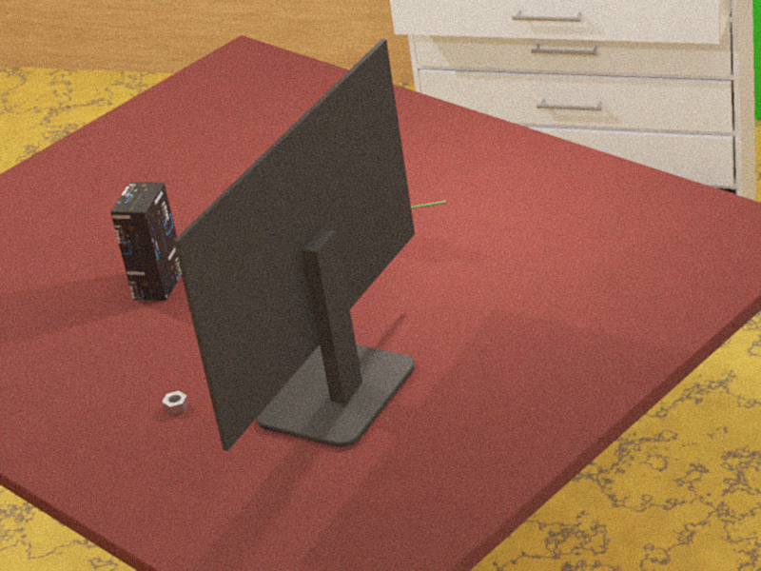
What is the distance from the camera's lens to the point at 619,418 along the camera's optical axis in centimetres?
253.8

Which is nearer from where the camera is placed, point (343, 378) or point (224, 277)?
point (224, 277)

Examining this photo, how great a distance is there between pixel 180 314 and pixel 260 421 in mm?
346

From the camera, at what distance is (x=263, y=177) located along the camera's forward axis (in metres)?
2.374

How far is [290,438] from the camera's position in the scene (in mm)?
2600

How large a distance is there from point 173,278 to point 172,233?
0.074 m

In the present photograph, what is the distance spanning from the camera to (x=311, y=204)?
249.9cm

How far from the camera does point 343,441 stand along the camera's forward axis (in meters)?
2.563

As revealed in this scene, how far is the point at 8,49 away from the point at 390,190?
3.336m

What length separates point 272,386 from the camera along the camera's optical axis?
2492 mm

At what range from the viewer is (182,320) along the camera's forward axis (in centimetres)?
288.6

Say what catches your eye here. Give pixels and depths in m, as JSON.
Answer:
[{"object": "box", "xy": [146, 240], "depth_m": 2.873}, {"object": "nut", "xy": [175, 403], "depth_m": 2.679}]

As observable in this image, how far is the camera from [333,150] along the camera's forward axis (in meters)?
2.527

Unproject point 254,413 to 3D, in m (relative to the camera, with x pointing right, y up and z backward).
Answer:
(-0.173, -0.176, -2.461)

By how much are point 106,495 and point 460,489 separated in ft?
1.673

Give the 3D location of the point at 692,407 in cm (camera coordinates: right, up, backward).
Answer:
(68.3, -26.8, -392.6)

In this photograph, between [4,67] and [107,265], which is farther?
[4,67]

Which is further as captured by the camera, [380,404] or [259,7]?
[259,7]
